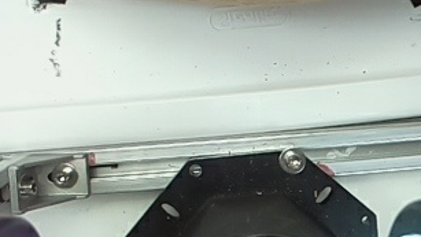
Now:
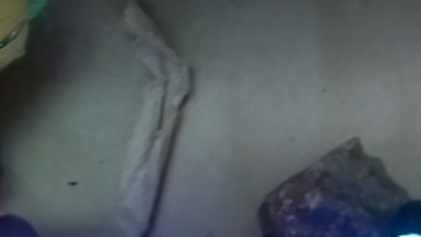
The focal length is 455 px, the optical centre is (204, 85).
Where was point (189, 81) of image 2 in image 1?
out of view
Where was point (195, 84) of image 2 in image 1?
out of view
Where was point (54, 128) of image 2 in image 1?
out of view
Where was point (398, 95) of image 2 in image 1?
out of view
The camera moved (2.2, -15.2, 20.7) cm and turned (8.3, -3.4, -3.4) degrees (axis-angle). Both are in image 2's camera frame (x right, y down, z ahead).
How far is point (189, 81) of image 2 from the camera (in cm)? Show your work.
Match in image 1: out of view, so can't triangulate
Estimated depth ≈ 9.9 cm
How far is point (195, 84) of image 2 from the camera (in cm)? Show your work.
Match in image 1: out of view, so can't triangulate
Estimated depth ≈ 9.9 cm
